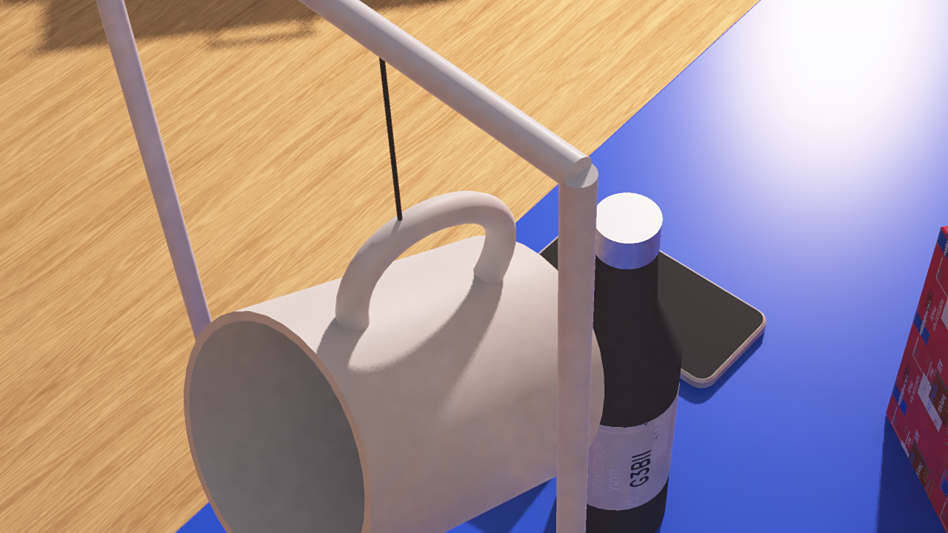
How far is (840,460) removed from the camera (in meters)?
0.829

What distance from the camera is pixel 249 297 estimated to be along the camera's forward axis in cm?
206.8

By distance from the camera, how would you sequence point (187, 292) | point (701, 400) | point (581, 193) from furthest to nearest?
point (701, 400)
point (187, 292)
point (581, 193)

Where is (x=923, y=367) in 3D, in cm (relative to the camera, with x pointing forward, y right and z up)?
(78.2, 23.8, -5.3)

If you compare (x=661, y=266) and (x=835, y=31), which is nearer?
(x=661, y=266)

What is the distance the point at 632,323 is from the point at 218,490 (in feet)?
0.832

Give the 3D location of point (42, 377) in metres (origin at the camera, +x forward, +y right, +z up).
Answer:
(1.990, -0.581, -0.149)

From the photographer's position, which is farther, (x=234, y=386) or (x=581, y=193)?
(x=234, y=386)

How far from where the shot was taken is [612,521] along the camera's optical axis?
2.546 feet

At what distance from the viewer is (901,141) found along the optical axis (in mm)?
992

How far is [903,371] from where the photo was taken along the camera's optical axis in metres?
0.809

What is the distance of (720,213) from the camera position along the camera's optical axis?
37.62 inches

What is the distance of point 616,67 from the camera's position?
2.354m

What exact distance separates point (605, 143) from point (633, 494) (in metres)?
0.315

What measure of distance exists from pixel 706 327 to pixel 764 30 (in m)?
0.289

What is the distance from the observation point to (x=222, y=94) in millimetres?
2348

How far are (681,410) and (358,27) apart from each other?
0.525 m
